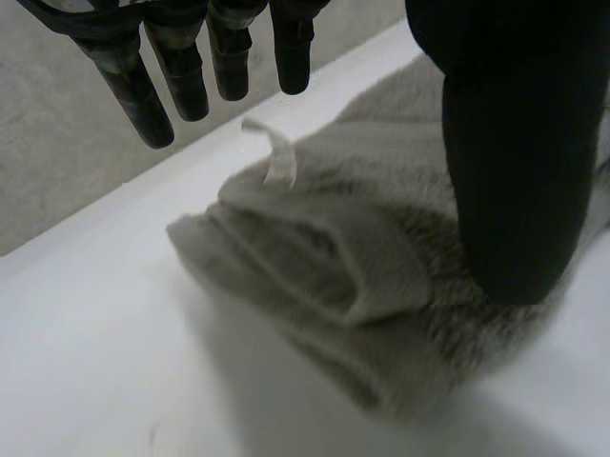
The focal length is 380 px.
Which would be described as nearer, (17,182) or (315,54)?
(17,182)

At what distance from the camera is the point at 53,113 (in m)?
0.516

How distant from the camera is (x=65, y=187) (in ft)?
1.784

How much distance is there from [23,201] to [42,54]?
0.201 m

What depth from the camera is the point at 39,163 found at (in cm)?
52.1

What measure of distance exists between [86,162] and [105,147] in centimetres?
3.5

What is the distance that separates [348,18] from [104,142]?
50.5 cm

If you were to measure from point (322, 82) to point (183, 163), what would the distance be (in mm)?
277

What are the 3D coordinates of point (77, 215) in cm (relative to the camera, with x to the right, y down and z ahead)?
(-33.2, -2.3, 54.1)

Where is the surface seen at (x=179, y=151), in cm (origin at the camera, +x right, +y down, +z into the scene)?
(-20.5, -13.0, 60.7)

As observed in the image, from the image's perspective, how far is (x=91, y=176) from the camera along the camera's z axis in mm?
559

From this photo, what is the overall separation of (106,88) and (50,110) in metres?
0.080

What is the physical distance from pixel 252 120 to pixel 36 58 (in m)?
0.299

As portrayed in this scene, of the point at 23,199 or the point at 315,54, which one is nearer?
the point at 23,199

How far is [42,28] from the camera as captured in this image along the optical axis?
48.9 cm

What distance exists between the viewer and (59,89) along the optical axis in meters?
0.513

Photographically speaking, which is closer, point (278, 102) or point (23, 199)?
point (23, 199)

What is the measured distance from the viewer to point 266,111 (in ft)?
2.044

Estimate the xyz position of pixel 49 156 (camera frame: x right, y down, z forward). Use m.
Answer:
(-0.363, -0.107, 0.525)

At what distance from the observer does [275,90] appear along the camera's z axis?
67.5 cm

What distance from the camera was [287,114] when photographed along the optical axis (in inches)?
22.88
